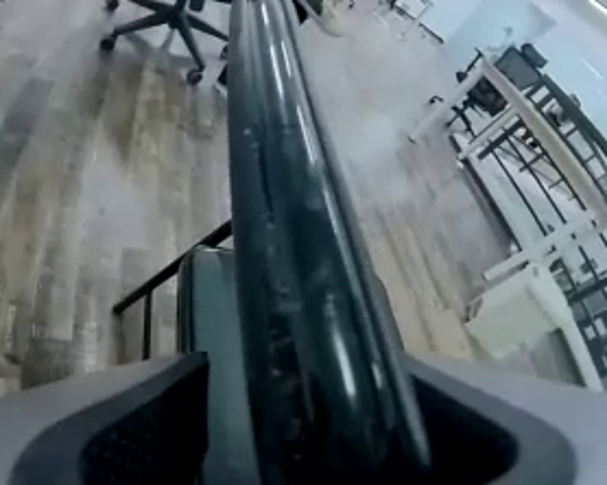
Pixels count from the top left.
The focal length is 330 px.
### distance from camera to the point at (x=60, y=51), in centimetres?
~98 centimetres

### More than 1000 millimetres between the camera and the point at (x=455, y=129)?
Yes

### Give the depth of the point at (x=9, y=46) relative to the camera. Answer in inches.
~34 inches

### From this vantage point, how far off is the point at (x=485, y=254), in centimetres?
~205 centimetres

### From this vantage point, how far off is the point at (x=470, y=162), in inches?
~106 inches

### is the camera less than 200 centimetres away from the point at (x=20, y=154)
Yes

